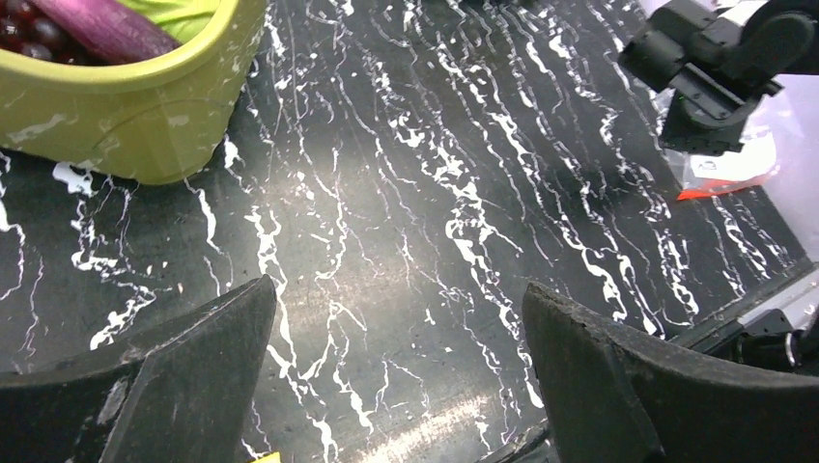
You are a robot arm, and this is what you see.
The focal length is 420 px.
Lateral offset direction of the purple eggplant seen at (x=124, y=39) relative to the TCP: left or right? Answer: Left.
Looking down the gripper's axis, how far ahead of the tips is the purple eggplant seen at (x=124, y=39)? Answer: About 20 centimeters.
